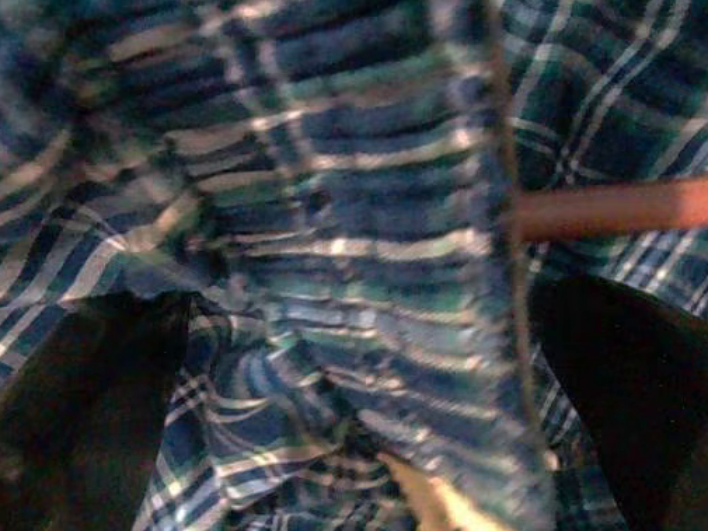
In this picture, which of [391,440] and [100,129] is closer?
[100,129]

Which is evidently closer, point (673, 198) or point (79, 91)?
point (79, 91)

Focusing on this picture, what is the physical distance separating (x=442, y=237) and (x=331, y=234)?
14 mm

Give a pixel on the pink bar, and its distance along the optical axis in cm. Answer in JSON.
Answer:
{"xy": [648, 202], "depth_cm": 8.9}

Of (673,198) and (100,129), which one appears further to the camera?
(673,198)

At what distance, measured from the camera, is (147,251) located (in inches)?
2.91

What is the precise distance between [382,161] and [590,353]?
0.150ft

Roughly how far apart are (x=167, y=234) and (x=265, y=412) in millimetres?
35

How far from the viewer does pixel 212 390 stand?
98mm

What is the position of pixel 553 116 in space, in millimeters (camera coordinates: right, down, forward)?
(35, -26, 101)

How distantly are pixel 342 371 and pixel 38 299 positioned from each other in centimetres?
4.2

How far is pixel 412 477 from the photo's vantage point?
0.293 ft

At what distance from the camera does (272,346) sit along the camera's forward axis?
3.54 inches

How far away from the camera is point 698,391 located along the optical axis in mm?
65

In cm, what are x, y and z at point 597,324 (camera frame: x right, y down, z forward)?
(3.6, 0.9, 8.5)

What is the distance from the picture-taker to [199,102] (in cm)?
6.3

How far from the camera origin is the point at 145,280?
0.07 m

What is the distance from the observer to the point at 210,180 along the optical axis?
0.229ft
